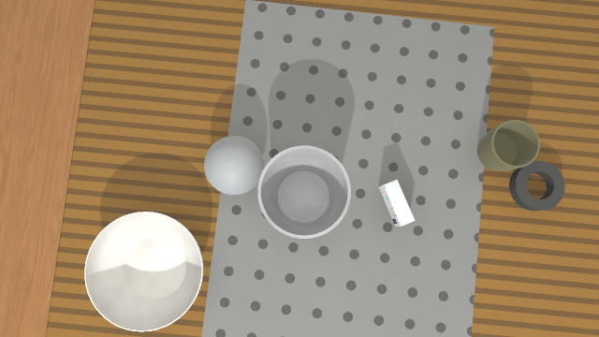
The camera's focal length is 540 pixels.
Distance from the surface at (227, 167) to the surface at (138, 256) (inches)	6.2 inches
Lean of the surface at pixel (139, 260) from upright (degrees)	90°
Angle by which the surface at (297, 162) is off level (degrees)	80°
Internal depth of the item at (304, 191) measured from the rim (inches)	3.2 inches
